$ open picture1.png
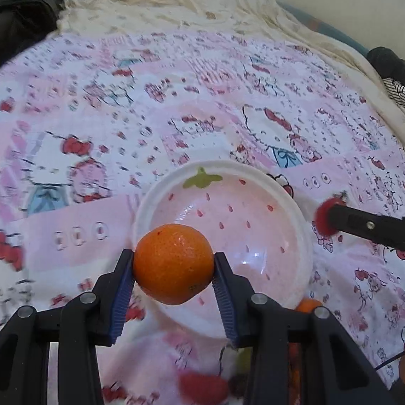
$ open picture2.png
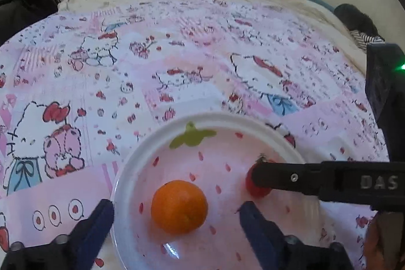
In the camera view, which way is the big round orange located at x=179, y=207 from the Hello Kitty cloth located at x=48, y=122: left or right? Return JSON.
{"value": "right"}
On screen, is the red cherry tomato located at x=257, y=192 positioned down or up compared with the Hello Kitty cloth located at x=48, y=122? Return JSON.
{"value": "down"}
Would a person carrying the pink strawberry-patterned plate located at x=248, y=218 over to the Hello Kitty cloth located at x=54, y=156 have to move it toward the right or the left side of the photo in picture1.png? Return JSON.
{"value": "left"}
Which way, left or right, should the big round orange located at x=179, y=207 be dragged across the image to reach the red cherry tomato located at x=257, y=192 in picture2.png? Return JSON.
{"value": "right"}
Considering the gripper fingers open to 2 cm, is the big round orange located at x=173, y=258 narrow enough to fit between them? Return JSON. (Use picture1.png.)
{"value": false}
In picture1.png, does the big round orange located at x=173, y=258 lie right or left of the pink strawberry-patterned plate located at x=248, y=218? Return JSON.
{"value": "left"}
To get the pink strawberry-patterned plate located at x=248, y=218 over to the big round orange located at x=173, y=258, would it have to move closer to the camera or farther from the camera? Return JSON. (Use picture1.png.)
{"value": "closer"}
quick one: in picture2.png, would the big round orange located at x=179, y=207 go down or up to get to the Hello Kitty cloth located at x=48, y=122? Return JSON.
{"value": "up"}
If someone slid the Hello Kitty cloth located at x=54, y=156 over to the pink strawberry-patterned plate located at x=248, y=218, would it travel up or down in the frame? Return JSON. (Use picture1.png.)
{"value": "down"}
